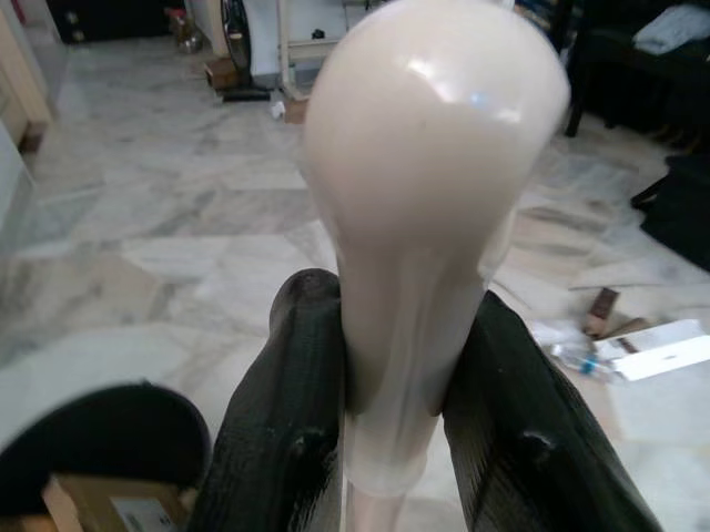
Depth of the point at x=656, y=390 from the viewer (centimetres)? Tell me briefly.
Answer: Seen from the camera, the point at x=656, y=390 lies at a depth of 98.5cm.
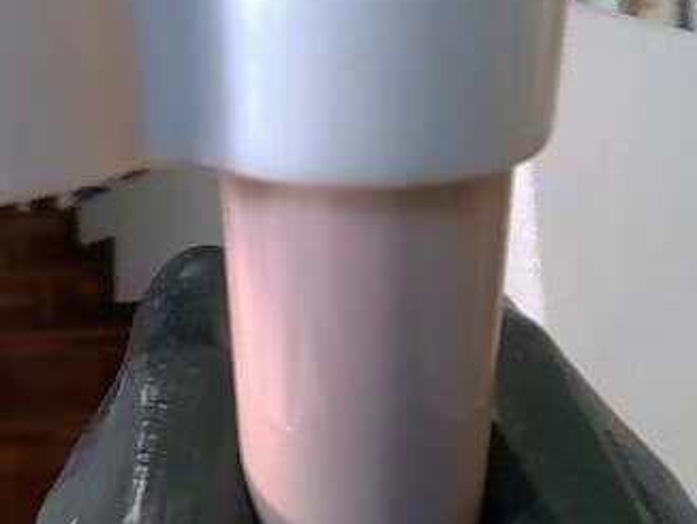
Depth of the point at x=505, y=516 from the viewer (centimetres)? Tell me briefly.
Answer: Seen from the camera, the point at x=505, y=516 lies at a depth of 6.2cm.
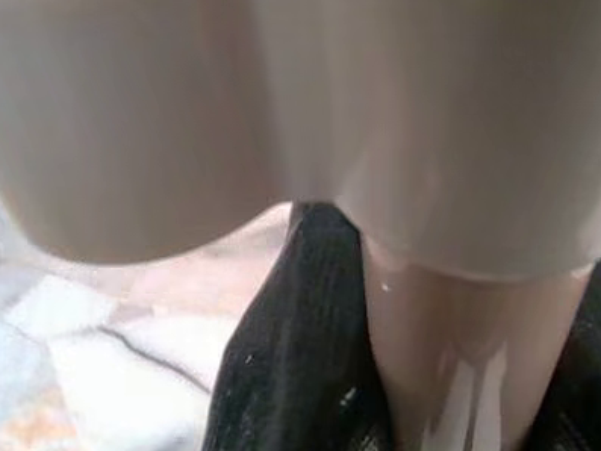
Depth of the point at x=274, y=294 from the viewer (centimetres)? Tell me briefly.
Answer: Seen from the camera, the point at x=274, y=294 lies at a depth of 6.9cm.
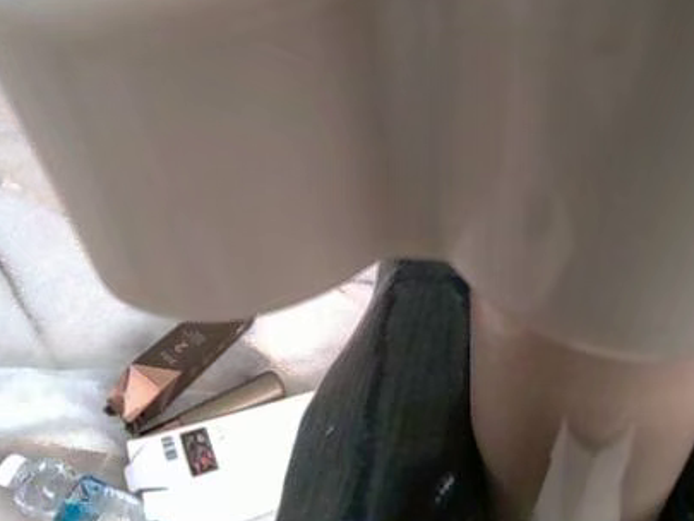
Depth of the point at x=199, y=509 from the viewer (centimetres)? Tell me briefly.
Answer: Seen from the camera, the point at x=199, y=509 lies at a depth of 68.7cm.
